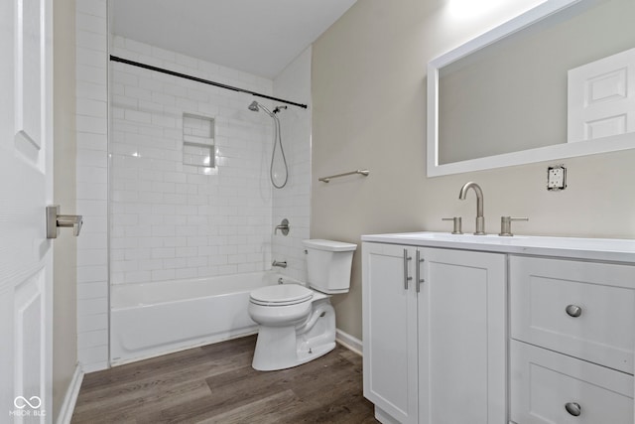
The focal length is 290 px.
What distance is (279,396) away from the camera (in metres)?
1.61

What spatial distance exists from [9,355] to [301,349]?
181 centimetres

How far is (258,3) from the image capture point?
7.20 feet

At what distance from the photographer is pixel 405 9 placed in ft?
6.03

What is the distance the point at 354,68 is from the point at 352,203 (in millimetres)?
1028

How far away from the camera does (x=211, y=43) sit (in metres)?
2.69

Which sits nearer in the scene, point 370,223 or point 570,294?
point 570,294

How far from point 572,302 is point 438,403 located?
2.03 ft

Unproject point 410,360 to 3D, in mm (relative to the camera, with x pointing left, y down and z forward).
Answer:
(-383, 615, 1210)

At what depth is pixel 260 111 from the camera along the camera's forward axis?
3.30 metres

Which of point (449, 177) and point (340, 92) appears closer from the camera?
point (449, 177)

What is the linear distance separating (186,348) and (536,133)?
256cm

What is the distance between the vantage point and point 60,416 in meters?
1.33

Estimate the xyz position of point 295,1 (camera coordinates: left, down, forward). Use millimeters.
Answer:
(165, -1555, 2164)

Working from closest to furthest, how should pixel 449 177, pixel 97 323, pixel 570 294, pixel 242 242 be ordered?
pixel 570 294 → pixel 449 177 → pixel 97 323 → pixel 242 242

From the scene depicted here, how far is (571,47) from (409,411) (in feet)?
5.37

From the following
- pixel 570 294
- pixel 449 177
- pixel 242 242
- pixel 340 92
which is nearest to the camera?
pixel 570 294

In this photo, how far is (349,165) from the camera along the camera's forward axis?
2277 millimetres

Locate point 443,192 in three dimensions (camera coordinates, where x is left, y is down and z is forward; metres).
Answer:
(-0.69, -0.11, 1.61)

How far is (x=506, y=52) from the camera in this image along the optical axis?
139 centimetres

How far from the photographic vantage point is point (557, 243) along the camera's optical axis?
0.95 m

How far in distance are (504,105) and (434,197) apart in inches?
21.6

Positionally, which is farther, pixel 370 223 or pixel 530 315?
pixel 370 223
